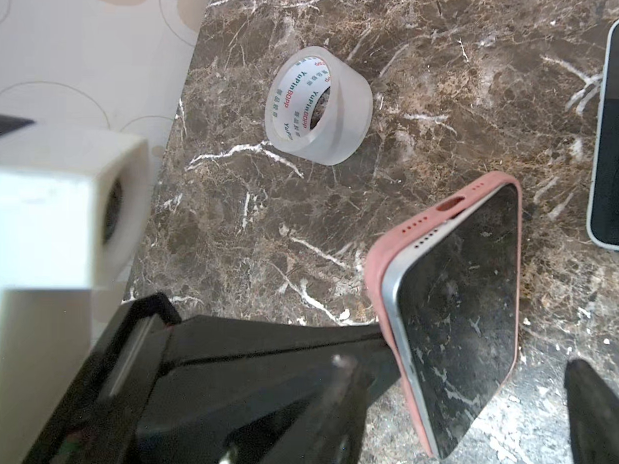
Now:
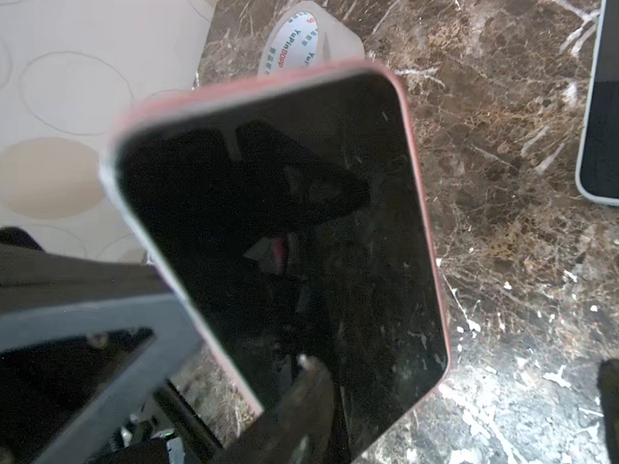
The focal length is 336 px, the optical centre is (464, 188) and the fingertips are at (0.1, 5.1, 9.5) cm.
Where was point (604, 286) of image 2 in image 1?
[615, 321]
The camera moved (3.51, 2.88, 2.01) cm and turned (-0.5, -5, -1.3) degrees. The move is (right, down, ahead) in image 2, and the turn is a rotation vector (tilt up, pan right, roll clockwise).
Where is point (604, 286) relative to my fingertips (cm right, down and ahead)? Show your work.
Match in image 1: (615, 321)
Lens distortion: small
Without the rotation = (615, 321) rotated by (0.5, 5, 1.3) degrees = (648, 327)
Shift in x = 648 - 604 = 44 px
Pixels from centre = 648 - 464 = 184 px
Depth = (focal length * move right - pixels from centre * move ahead) / shift = (336 * 3.51 - 184 * 2.01) / 44 = (1179.36 - 369.84) / 44 = 809.52 / 44 = 18.4 cm
Right of the camera ~ 7.7 cm
Down from the camera ~ 5.0 cm
From the fingertips = (right, down, depth) - fingertips = (7.7, 5.0, 18.4) - (0.1, 5.1, 9.5) = (7.6, -0.1, 8.9) cm
Between the fingers? no
